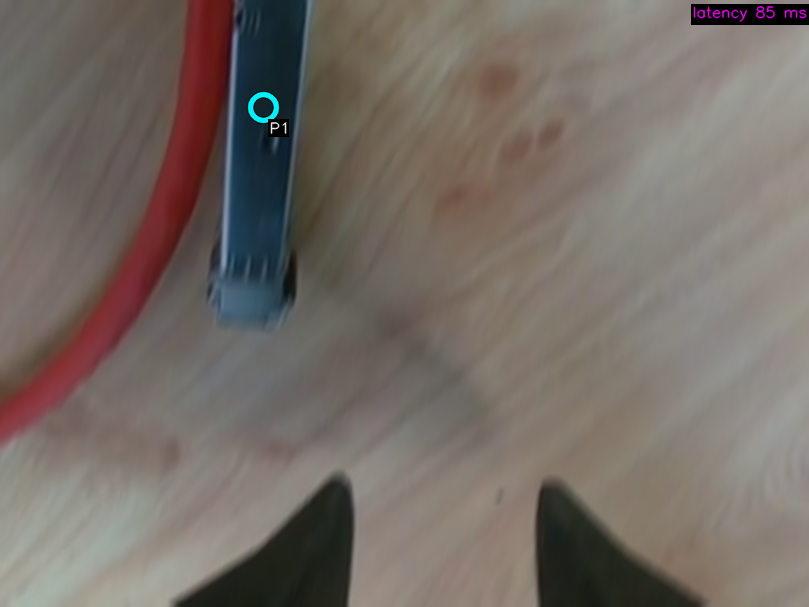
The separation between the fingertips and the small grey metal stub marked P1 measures 74 mm.
